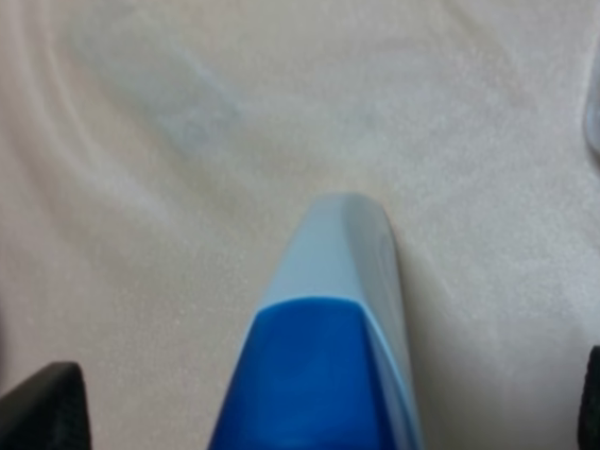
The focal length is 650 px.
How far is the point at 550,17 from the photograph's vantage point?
0.220 meters

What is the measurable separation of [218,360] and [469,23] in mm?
157

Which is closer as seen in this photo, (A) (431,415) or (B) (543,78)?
(B) (543,78)

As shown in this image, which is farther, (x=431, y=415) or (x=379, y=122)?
(x=431, y=415)

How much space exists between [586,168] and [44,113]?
0.197m

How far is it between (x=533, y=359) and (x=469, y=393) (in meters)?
0.027

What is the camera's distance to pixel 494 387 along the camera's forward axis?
24.8cm

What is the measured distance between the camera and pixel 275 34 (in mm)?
230

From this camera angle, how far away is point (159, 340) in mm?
259

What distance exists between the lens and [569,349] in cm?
24.2

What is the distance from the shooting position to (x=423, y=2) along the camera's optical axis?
22.3 cm

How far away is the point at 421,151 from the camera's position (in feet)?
0.764

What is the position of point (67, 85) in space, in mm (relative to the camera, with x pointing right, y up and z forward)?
(-85, 51, 241)

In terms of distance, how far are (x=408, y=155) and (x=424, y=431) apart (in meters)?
0.110

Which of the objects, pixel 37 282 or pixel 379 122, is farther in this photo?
pixel 37 282

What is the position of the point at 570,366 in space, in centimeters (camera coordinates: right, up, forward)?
(10.2, -5.4, 24.4)

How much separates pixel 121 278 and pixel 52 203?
0.038 metres

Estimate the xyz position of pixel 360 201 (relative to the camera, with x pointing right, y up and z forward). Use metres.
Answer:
(0.022, 0.009, 0.231)

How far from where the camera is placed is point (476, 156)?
0.231 metres

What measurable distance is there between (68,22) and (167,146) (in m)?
0.055

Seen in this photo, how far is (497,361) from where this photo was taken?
0.246 metres
